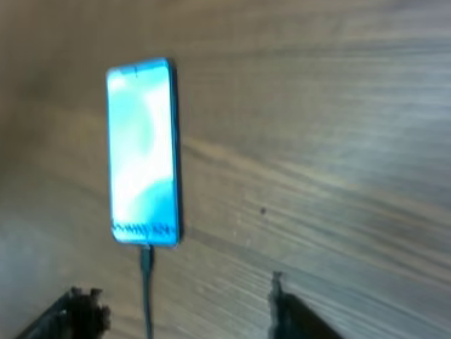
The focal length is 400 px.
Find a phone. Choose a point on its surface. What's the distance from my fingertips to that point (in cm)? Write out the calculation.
Where the fingertips would meet: pixel (188, 311), depth ≈ 9.5 cm
Phone: pixel (142, 128), depth ≈ 35.7 cm
Forward = object depth - fingertip depth = 35.7 - 9.5 = 26.2 cm
Right of the fingertips ≈ -4.2 cm
Down from the fingertips ≈ -7.0 cm
Total distance = √(forward² + right² + down²) = √(26.2² + (-4.2)² + (-7.0)²) = 27.4 cm
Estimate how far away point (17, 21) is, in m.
0.47
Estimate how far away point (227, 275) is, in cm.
32.1
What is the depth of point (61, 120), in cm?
42.5
